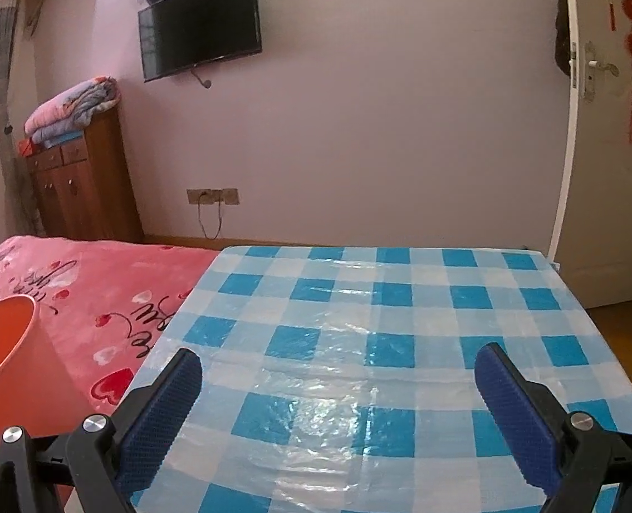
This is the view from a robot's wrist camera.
> Pixel (463, 473) to pixel (162, 36), how far? Report lengths in centimetres. Just the number.
194.2
> Looking at this photo, what's the depth of pixel (324, 202)? Report lengths in centimetres. Just the number.
165.0
> what depth is pixel (162, 36) at
Report lengths in centimetres. Just the number.
134.5
